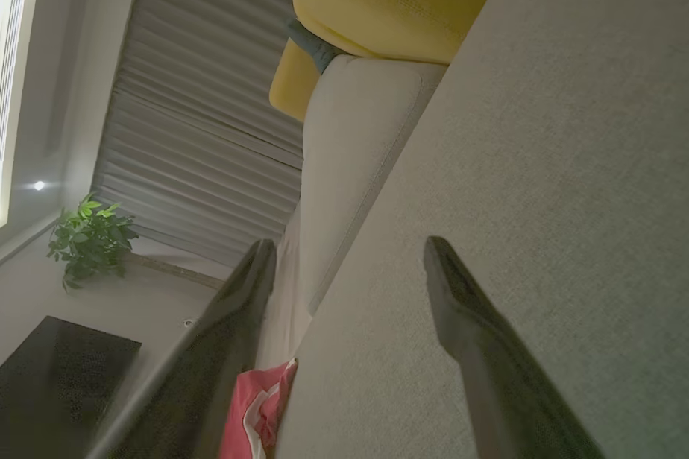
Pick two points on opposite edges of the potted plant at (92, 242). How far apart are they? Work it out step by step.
Actual span ≈ 64.6 cm
Opposite edges: (76, 209), (108, 273)
Span in the image = sqrt((108 - 76)^2 + (273 - 209)^2) = 72 px
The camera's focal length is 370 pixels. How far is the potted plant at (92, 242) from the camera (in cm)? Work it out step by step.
Distance = focal length * actual span / span in the image = 370 * 64.6 / 72 = 332.0 cm
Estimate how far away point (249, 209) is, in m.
4.176
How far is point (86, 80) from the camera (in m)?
3.422
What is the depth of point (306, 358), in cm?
47.6
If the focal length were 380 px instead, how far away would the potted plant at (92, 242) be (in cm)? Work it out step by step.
Distance = focal length * actual span / span in the image = 380 * 64.6 / 72 = 340.9 cm
